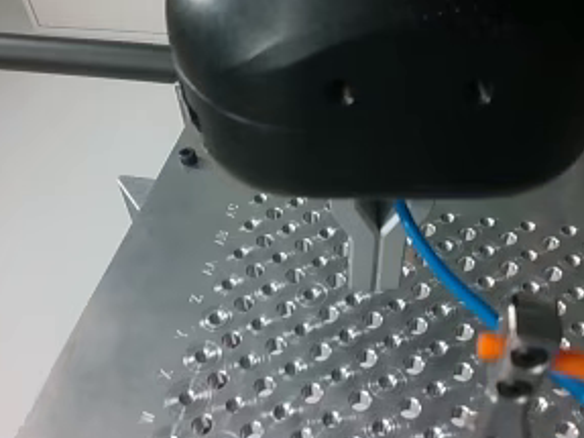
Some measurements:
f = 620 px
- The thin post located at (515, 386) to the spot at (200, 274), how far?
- Approximately 23.7 centimetres.
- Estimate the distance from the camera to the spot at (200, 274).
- Depth: 30.1 centimetres.
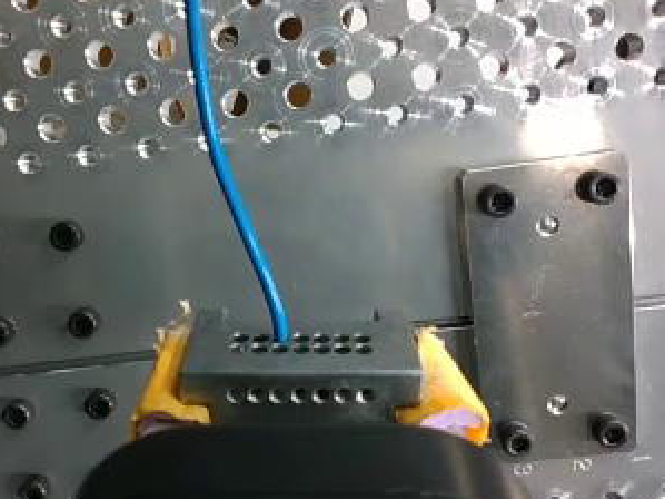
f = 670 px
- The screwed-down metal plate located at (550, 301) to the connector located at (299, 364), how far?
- Approximately 13.2 centimetres.
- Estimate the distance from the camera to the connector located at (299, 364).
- Depth: 11.2 centimetres.
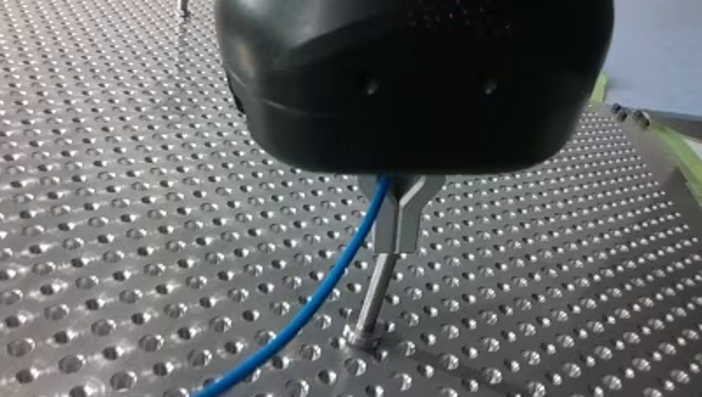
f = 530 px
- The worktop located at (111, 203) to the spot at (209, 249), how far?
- Approximately 6.1 centimetres.
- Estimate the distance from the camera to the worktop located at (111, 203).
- Depth: 28.1 centimetres.
